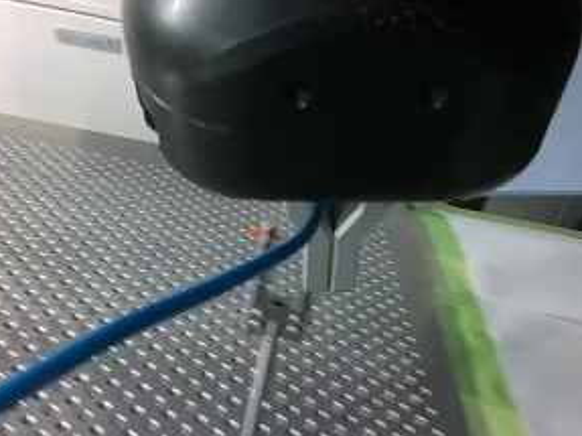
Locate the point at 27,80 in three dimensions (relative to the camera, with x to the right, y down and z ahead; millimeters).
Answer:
(-495, -258, 1170)

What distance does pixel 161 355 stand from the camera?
1.415ft

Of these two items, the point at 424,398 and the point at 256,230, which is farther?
the point at 256,230

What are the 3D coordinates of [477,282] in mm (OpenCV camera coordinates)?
(187, 65, 620)

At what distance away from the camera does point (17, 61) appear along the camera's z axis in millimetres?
1153

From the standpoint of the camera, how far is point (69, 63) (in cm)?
115.9

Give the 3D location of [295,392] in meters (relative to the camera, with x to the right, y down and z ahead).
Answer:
(0.003, 0.123, 0.430)

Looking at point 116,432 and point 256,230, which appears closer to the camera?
point 116,432

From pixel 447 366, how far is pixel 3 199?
16.61 inches

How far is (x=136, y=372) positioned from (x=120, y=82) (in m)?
0.875

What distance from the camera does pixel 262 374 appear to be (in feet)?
1.072

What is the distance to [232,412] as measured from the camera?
0.398 metres

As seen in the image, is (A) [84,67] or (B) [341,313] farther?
(A) [84,67]

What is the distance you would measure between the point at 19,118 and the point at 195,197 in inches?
9.98

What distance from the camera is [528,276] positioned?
662 mm

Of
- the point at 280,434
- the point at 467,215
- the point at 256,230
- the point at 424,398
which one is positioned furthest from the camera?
the point at 467,215

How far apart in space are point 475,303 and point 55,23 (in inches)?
36.06

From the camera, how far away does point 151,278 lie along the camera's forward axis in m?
0.511

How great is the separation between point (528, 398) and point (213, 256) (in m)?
0.288

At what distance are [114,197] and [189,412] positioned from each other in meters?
0.293

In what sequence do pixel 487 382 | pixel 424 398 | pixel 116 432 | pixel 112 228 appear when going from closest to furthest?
pixel 116 432, pixel 424 398, pixel 487 382, pixel 112 228

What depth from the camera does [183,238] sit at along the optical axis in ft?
1.901

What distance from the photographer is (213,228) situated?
1.986ft
